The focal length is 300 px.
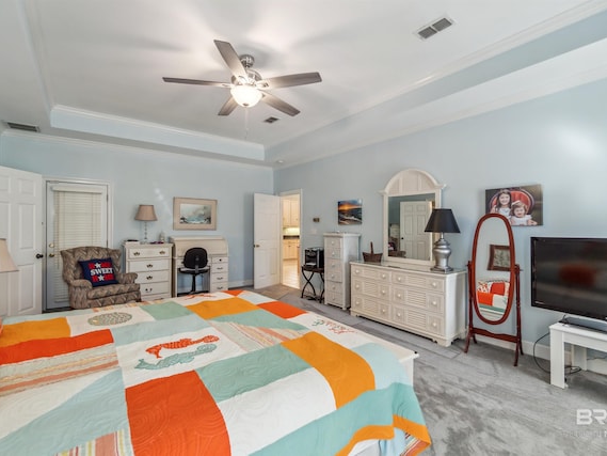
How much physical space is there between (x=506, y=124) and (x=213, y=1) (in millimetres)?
2956

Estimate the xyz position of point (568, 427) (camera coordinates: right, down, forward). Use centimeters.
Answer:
(172, 130, 193)

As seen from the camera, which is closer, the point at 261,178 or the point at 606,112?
the point at 606,112

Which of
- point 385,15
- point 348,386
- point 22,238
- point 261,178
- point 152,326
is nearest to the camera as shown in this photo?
point 348,386

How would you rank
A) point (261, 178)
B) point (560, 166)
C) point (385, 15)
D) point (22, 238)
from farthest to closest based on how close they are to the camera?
point (261, 178), point (22, 238), point (560, 166), point (385, 15)

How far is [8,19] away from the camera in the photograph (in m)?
1.93

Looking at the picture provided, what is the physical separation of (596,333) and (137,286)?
194 inches

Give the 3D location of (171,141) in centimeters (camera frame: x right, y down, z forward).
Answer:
(-211, -138, 479)

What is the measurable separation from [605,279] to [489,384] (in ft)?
4.05

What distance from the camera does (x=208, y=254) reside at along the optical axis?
17.4ft

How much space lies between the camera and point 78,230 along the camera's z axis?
4630 mm

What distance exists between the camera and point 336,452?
3.85ft

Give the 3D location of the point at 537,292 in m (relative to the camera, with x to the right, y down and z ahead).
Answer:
(2.13, 0.58, 2.70)

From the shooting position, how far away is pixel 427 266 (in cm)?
374

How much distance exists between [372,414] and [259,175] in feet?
18.5

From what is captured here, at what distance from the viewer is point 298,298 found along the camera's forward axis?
5.22 meters

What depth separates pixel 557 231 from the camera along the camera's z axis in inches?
109

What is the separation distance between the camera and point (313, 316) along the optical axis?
208cm

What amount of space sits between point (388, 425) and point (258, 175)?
5635 mm

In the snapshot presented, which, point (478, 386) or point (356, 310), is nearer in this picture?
point (478, 386)

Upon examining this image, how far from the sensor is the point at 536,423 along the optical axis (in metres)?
1.97

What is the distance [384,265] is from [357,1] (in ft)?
9.75

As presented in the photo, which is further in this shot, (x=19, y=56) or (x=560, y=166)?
(x=560, y=166)
